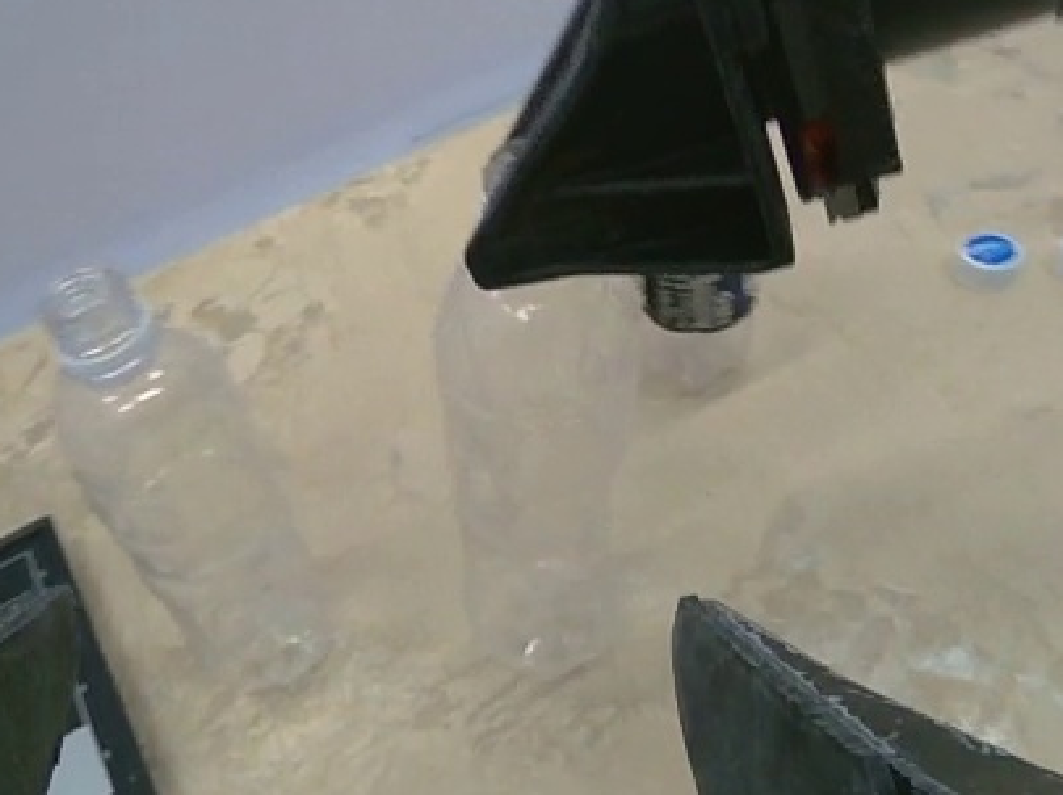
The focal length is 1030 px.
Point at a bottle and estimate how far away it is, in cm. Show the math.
Location: (164, 449)
Edges: (101, 517), (260, 441)
Span in pixels = √((260 − 101)² + (517 − 441)²) = 176 px
Actual span ≈ 6.1 cm
Distance = focal length × actual span / span in pixels = 1030 × 6.1 / 176 = 35.7 cm
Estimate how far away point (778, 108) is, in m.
0.208
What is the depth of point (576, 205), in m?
0.237
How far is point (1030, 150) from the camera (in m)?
0.588
